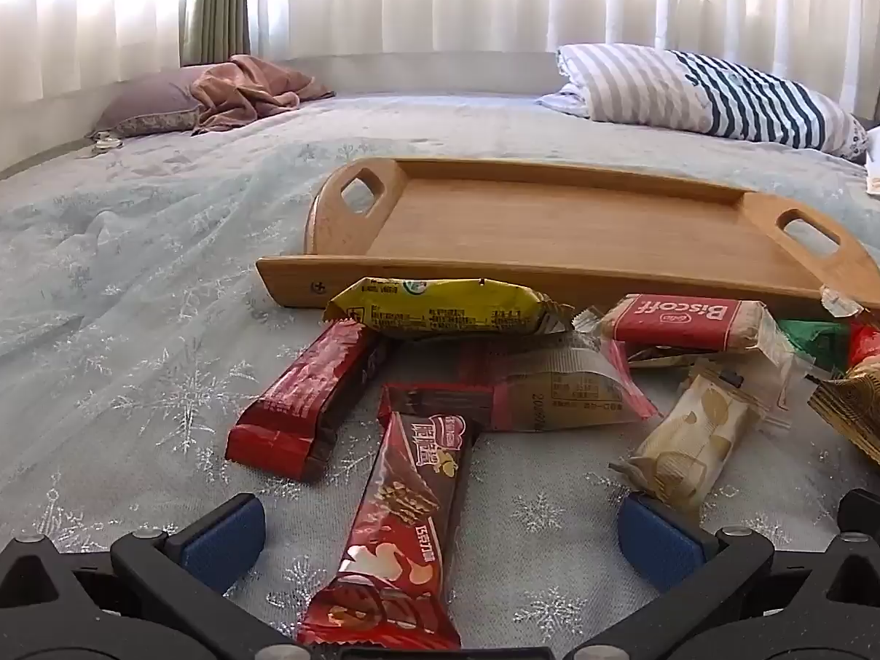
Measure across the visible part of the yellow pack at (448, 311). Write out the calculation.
Real span ≈ 1.9 cm
Endpoints: (448, 333), (449, 279)
Apparent span = √((449 − 448)² + (333 − 279)²) = 54 px
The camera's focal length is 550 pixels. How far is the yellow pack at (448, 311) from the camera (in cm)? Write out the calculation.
Distance = focal length × real span / apparent span = 550 × 1.9 / 54 = 19.4 cm
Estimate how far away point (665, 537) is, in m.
0.109
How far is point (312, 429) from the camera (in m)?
0.166
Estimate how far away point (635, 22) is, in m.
1.376
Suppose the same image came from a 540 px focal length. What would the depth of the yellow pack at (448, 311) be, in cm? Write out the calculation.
Distance = focal length × real span / apparent span = 540 × 1.9 / 54 = 19.0 cm
